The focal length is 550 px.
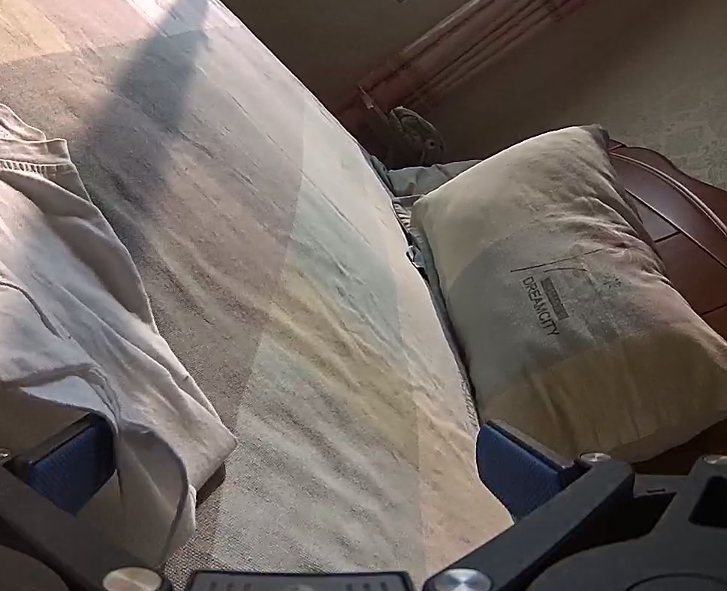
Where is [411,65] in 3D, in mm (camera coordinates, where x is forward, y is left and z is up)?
(2128, -211, 922)

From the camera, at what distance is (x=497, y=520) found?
48.1 centimetres

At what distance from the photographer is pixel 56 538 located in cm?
6.0

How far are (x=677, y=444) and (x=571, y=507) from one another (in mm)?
630

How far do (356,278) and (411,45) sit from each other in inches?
72.58

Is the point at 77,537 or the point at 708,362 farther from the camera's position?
the point at 708,362

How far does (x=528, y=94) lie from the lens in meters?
2.245

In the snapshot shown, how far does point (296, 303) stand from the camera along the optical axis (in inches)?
16.48

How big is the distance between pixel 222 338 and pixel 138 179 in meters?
0.119

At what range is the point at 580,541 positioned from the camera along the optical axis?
0.072 meters

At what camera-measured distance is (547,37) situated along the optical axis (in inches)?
84.26

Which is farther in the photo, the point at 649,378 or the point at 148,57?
the point at 649,378

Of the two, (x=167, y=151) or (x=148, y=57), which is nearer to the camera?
(x=167, y=151)

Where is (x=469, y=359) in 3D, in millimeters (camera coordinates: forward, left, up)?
(731, -140, -84)

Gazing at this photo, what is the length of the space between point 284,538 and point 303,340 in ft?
0.546

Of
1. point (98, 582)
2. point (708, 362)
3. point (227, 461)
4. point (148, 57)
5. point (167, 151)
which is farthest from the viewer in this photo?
point (708, 362)

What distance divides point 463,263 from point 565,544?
0.776 metres

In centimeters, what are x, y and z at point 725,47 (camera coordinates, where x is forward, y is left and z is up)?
(148.5, -126.9, 82.7)

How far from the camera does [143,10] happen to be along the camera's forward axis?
579 millimetres

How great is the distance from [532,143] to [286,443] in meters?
0.820

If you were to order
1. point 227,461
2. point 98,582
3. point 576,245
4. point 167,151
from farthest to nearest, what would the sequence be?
point 576,245
point 167,151
point 227,461
point 98,582

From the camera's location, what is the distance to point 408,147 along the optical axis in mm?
1689

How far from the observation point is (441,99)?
224.6 centimetres
